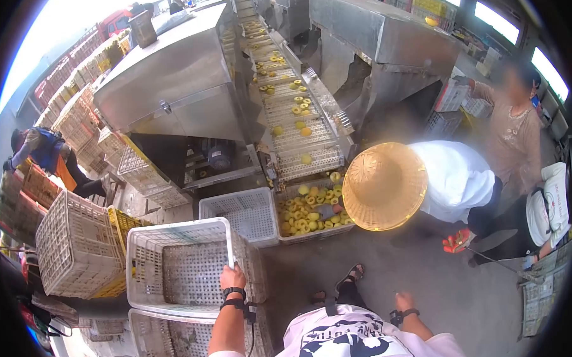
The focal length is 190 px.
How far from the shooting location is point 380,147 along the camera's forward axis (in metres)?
0.71

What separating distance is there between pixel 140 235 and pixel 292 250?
3.519ft

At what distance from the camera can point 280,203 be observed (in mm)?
1486

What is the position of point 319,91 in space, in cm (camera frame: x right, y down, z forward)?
(24.9, -64.9, 132.4)

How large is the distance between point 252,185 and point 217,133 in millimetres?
770

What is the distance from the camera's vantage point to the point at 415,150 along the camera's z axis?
23.70 inches

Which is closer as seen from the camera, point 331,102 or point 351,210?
point 351,210

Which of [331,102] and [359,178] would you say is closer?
[359,178]

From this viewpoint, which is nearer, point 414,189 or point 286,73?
point 414,189

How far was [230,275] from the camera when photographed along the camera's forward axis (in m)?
0.53

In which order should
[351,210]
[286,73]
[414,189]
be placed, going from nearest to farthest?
[414,189] → [351,210] → [286,73]

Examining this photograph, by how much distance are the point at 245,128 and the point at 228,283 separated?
2.151ft

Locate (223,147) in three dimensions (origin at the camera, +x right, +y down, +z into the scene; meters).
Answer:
(-0.383, -0.193, 1.149)

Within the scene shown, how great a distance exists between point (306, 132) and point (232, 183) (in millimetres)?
785

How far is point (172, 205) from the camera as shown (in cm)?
141.7

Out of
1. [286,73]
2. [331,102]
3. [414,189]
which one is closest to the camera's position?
[414,189]

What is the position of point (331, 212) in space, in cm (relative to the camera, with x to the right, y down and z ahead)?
(28.9, 21.9, 120.1)

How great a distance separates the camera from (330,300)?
0.48 metres

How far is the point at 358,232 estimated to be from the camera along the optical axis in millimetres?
1233

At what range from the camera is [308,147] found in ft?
3.77

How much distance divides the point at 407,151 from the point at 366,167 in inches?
8.36

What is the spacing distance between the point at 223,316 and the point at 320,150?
98.4 cm

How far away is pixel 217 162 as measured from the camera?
1097 mm
